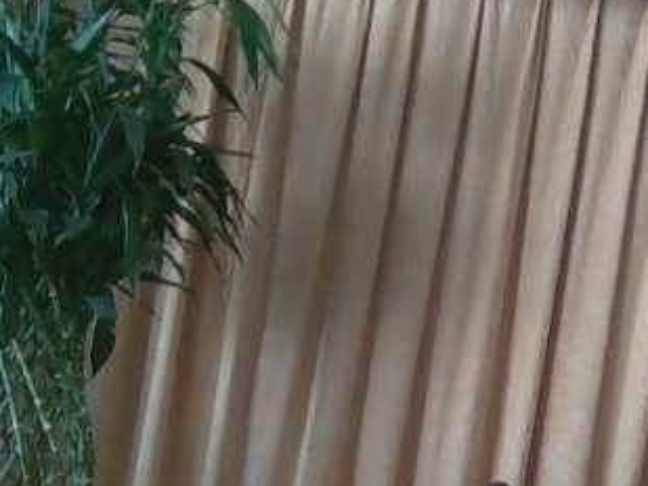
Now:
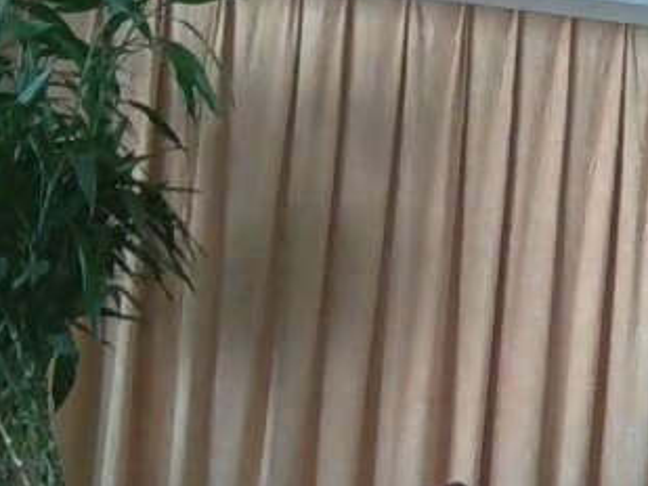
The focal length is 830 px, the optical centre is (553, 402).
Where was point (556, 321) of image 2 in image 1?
[618, 320]
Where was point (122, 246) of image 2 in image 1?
[173, 211]
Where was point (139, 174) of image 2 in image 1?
[193, 135]
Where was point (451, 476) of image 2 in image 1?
[495, 475]
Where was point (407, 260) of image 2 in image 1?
[466, 246]
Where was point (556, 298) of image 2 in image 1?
[619, 295]
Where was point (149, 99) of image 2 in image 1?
[215, 62]
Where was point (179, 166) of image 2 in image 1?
[238, 132]
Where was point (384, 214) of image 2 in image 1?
[446, 197]
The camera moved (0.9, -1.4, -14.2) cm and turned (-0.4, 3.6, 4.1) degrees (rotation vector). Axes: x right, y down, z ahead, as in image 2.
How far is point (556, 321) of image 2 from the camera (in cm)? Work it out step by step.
In image 1: (618, 320)
Lens distortion: small
Without the rotation = (618, 320) rotated by (0.4, -3.6, -4.1) degrees = (560, 312)
Shift in y = 312 − 321 = -9 px, too small to triangulate
Depth ≈ 261.8 cm
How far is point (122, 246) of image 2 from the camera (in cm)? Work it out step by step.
In image 1: (173, 211)
Lens distortion: small
Without the rotation = (173, 211) rotated by (0.4, -3.6, -4.1) degrees = (94, 229)
Shift in x = 94 − 122 = -28 px
Pixels from centre = 94 − 553 = -459 px
Depth = (focal length × move right − pixels from centre × move ahead) / shift = (830 × 0.9 − (-459) × (-14.2)) / (-28) = (747 − 6517.8) / (-28) = -5770.8 / (-28) = 206.1 cm
